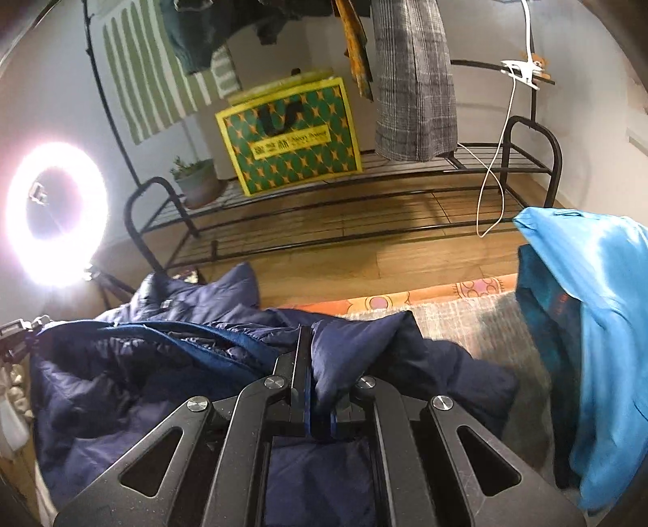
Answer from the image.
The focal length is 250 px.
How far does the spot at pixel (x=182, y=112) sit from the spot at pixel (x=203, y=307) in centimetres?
63.7 centimetres
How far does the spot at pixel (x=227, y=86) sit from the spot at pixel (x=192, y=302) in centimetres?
59.6 centimetres
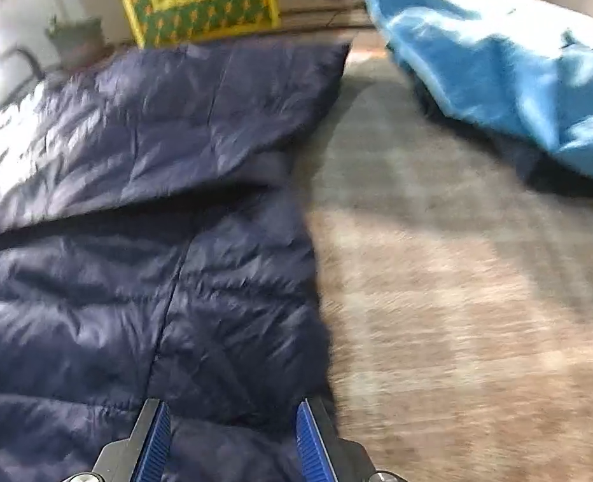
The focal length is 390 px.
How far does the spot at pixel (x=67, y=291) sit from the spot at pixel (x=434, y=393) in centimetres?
17.9 centimetres
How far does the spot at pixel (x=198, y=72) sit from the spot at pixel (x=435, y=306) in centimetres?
29.6 centimetres
